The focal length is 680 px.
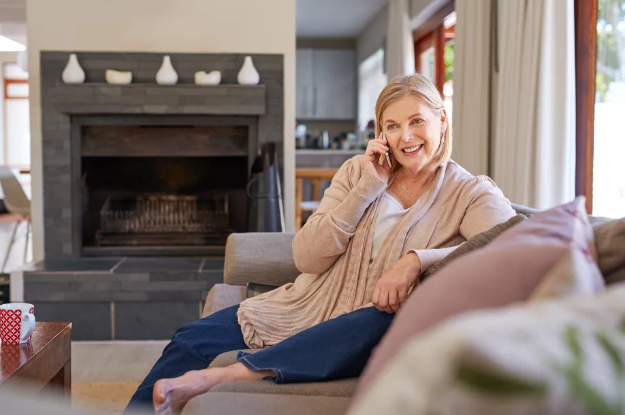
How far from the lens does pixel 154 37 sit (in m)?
3.76

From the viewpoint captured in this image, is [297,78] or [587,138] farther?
[297,78]

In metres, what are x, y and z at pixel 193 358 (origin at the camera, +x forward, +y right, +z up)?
(1.76, -0.31, -0.40)

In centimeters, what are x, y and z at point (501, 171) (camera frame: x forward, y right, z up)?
(352, 98, 19)

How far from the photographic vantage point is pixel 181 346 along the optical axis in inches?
70.3

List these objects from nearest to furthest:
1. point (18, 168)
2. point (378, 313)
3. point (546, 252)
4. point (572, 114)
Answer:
point (546, 252) < point (378, 313) < point (572, 114) < point (18, 168)

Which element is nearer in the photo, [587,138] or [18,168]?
[587,138]

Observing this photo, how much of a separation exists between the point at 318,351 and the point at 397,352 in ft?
1.91

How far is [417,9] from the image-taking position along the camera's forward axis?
5566mm

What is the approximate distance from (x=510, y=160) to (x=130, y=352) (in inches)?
82.0

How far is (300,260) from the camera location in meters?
1.85

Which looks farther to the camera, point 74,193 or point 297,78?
point 297,78

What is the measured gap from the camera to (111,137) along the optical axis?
379 centimetres

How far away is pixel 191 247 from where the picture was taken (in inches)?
152

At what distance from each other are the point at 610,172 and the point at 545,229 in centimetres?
226

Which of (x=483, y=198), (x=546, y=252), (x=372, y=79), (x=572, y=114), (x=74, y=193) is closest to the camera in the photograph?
(x=546, y=252)

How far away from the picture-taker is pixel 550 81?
3.12 meters

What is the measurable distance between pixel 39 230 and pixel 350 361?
9.49 feet

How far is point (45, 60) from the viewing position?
3.70 metres

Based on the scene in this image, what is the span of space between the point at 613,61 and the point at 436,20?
103 inches

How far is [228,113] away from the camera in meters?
3.70

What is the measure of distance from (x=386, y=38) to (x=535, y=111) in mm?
4075

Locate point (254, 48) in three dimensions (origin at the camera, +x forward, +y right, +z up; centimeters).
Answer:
(381, -32, 90)
